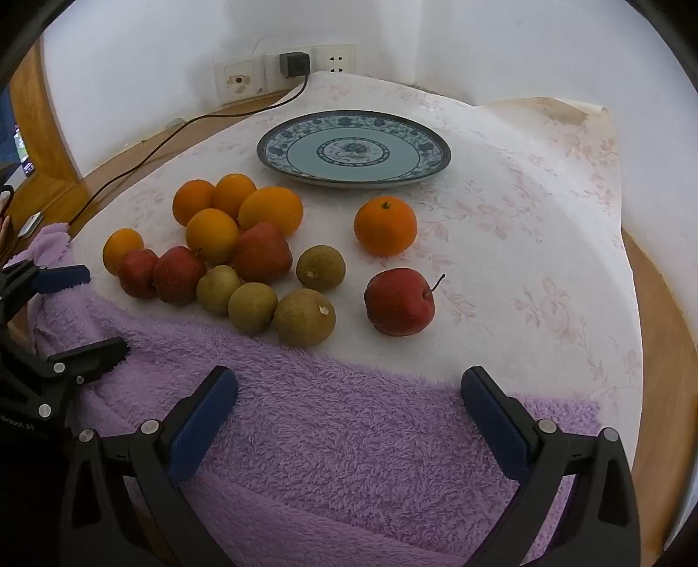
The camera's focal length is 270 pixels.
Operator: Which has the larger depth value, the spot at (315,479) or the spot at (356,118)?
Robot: spot at (356,118)
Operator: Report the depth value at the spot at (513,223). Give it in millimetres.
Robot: 180
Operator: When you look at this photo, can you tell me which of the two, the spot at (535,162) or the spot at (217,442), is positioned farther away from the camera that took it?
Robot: spot at (535,162)
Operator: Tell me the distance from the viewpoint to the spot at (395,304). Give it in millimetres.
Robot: 109
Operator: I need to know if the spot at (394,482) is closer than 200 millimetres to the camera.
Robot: yes
